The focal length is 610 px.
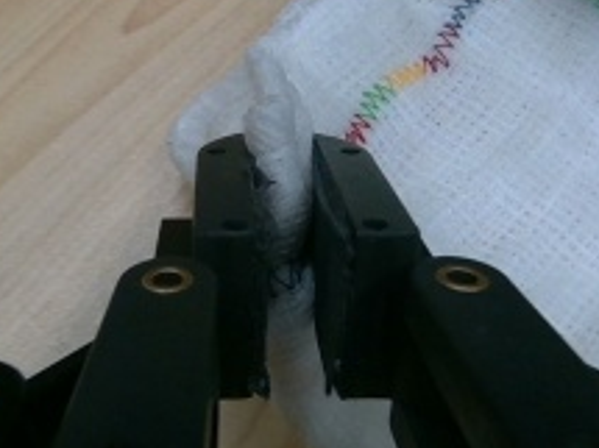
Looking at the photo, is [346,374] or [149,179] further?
[149,179]

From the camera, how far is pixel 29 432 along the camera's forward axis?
5.9 cm

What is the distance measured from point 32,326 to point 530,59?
0.357ft

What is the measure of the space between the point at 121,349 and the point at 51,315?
0.196 ft

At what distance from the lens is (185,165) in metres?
0.12

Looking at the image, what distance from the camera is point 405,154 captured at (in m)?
0.11

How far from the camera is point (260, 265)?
3.17 inches

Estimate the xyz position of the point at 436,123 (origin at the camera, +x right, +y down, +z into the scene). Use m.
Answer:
(0.025, -0.019, 0.115)

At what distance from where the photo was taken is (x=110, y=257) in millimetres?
118

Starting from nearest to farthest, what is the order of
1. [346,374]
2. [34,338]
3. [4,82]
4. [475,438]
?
[475,438], [346,374], [34,338], [4,82]

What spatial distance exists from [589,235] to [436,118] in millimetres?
33

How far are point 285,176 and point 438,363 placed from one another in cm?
4.2

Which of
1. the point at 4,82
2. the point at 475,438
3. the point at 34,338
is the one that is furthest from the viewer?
the point at 4,82

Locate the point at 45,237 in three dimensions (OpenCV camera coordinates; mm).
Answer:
(-52, 3, 119)

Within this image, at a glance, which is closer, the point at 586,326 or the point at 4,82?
the point at 586,326

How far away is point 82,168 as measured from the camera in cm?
12.5

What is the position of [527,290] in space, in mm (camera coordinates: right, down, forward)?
(38, 11, 106)

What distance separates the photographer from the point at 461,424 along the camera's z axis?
6.1 centimetres

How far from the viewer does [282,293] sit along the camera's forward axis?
0.318 ft

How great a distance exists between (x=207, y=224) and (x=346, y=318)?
0.02 metres

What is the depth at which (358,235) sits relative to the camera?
0.08 m
